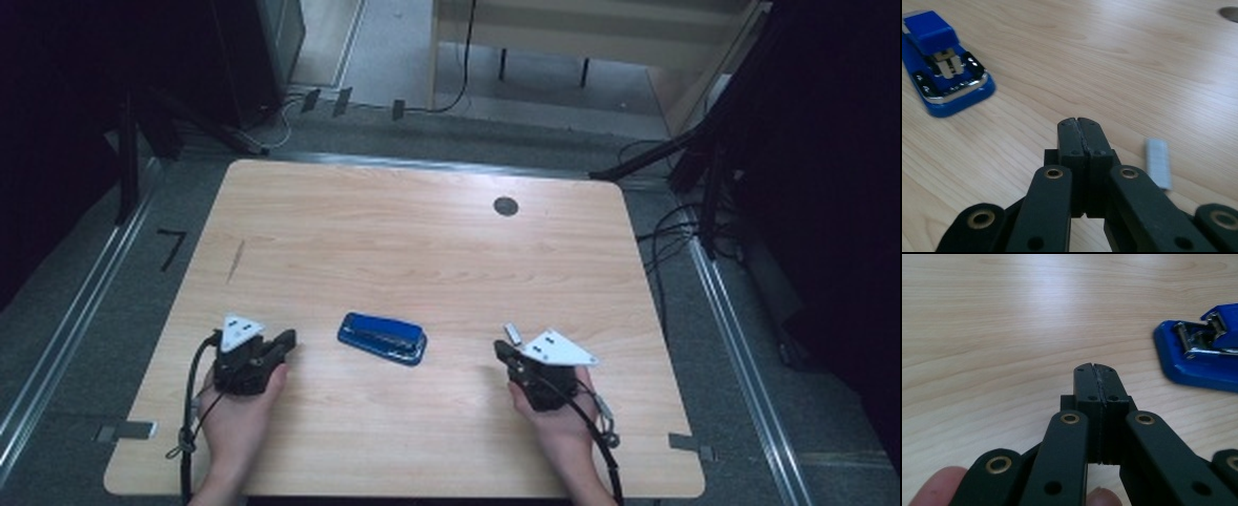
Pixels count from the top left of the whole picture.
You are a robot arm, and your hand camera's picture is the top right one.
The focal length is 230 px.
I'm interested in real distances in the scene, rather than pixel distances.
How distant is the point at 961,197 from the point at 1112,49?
19.3 centimetres

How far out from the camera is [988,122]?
0.562 ft

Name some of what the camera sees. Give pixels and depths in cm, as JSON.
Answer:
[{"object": "stapler", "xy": [941, 65], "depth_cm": 15.6}]

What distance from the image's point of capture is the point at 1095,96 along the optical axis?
19.2 cm

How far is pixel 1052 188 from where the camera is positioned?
66 millimetres

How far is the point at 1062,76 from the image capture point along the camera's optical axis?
207mm

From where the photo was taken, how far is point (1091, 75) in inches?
8.25

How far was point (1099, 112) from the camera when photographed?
0.591 feet

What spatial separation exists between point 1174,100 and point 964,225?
0.182 metres

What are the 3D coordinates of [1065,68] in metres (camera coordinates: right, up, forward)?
(-0.005, 0.054, 0.214)

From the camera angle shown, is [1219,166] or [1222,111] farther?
[1222,111]

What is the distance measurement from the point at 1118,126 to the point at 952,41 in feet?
0.428

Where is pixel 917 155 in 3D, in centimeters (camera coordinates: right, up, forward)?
(-10.6, -2.0, 15.2)

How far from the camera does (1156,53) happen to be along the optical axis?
0.770ft

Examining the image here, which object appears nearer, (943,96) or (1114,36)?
(943,96)

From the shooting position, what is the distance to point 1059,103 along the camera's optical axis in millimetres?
185

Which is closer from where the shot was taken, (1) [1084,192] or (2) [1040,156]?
(1) [1084,192]
